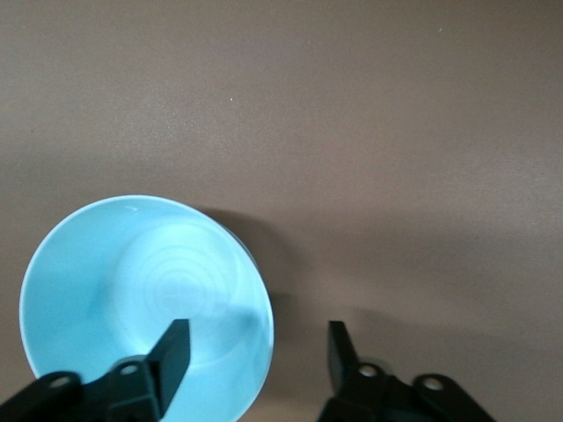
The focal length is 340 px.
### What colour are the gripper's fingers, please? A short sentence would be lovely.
The gripper's fingers are black.

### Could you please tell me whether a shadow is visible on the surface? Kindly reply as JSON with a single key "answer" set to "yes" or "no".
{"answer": "yes"}

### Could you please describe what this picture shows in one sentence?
A light blue bowl sits on a plain brownish-grey surface, with the two black fingers of a gripper reaching in from the bottom edge.

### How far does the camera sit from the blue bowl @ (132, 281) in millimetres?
approx. 193 millimetres

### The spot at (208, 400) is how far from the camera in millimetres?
approx. 171 millimetres

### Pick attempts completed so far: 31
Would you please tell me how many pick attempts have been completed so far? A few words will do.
31 pick attempts.

